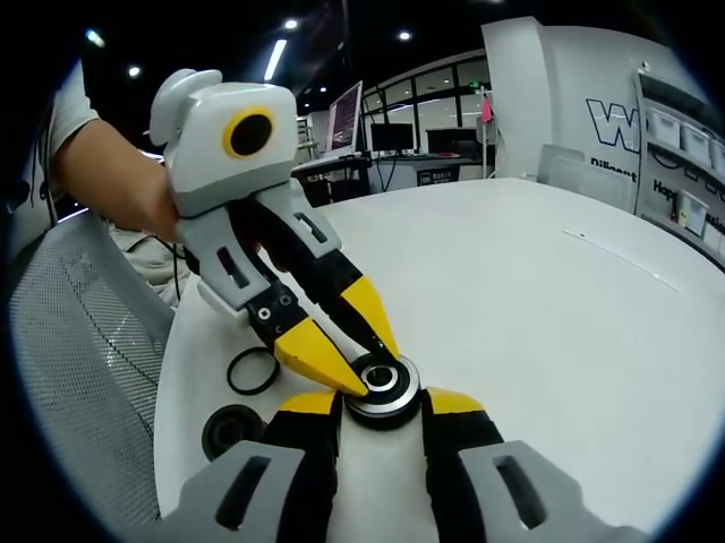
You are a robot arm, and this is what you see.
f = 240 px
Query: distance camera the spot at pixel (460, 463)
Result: I'd estimate 0.052 m.
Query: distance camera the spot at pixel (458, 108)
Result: The camera is 2.803 m from the spot at pixel (458, 108).
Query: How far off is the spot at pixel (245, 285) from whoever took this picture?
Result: Around 0.102 m.
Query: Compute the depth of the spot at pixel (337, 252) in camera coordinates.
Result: The camera is 0.133 m from the spot at pixel (337, 252).
